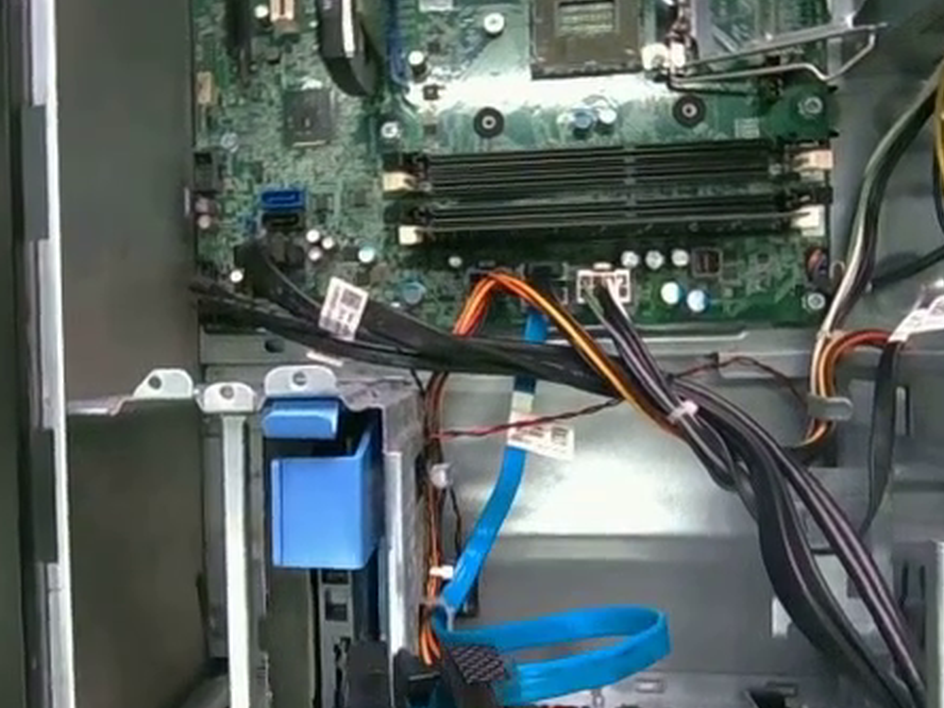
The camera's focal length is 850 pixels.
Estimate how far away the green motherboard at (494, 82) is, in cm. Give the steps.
Actual size ≈ 24.0 cm
Endpoints: (196, 82), (821, 82)
Apparent size = 821 - 196 = 625 px
Distance from the camera = focal length × actual size / apparent size = 850 × 24.0 / 625 = 32.6 cm
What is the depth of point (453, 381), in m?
0.347
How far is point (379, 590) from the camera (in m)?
0.211
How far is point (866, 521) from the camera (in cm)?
24.3
